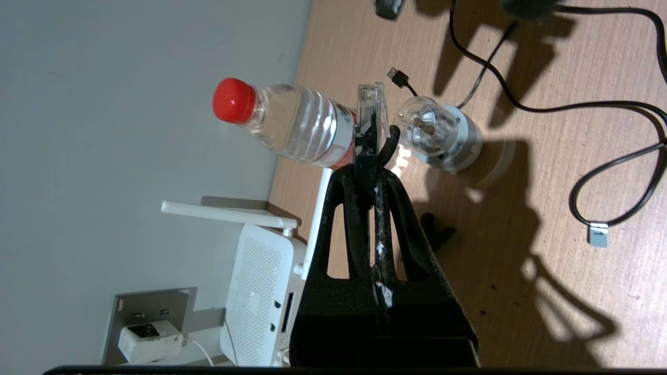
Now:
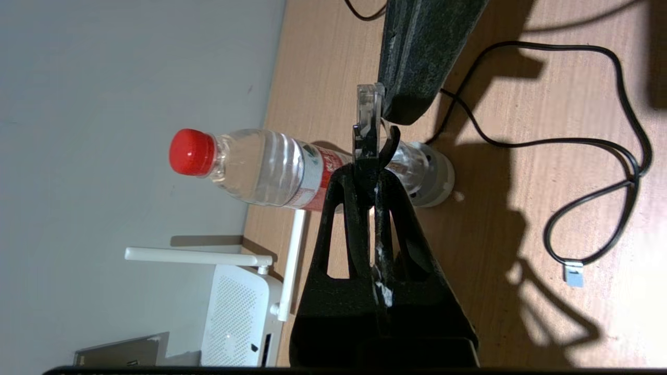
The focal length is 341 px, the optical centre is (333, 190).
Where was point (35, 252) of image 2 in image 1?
[81, 200]
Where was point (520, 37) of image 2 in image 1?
[557, 2]
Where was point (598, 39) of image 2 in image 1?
[640, 2]
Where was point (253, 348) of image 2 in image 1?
[276, 304]
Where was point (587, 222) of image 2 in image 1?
[615, 185]
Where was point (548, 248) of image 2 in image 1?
[574, 211]
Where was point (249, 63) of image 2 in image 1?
[280, 32]
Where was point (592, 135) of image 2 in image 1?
[627, 98]
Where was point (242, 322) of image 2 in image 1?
[266, 281]
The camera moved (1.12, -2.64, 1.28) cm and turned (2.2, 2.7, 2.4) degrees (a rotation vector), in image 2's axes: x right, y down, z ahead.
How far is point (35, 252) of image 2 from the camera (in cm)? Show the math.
In image 1: (81, 200)
Lens distortion: small
Corrected for the turn = (81, 200) rotated by (-2.2, -2.7, -2.4) degrees = (56, 225)
Disparity in y = 225 - 252 = -27 px
Pixels from centre = 225 - 190 = 35 px
Depth = (focal length * move down - pixels from centre * move ahead) / disparity = (341 * (-2.64) - 35 * 1.28) / (-27) = (-900.24 - 44.8) / (-27) = -945.04 / (-27) = 35.0 cm
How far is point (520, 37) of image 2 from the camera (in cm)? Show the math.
In image 1: (557, 2)
Lens distortion: small
Corrected for the turn = (557, 2) rotated by (-2.2, -2.7, -2.4) degrees = (523, 15)
Disparity in y = 15 - 37 = -22 px
Pixels from centre = 15 - 190 = -175 px
Depth = (focal length * move down - pixels from centre * move ahead) / disparity = (341 * (-2.64) - (-175) * 1.28) / (-22) = (-900.24 - (-224)) / (-22) = -676.24 / (-22) = 30.7 cm
